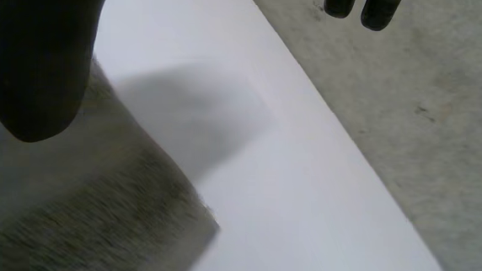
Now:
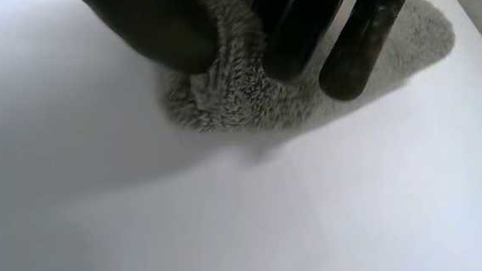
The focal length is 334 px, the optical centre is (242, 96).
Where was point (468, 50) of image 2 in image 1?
[228, 23]
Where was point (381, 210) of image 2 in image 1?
out of view
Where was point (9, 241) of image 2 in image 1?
out of view
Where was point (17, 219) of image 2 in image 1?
out of view
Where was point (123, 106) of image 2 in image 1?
out of view
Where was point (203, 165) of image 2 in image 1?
out of view
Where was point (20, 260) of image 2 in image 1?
out of view
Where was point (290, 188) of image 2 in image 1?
out of view
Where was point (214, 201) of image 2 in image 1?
out of view
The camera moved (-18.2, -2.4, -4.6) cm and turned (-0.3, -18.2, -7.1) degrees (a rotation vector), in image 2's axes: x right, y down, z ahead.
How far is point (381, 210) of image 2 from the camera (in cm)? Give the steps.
In image 1: out of view, so can't triangulate
Depth by eye ~ 18.1 cm
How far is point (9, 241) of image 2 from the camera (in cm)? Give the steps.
In image 1: out of view, so can't triangulate
Depth by eye ~ 9.1 cm
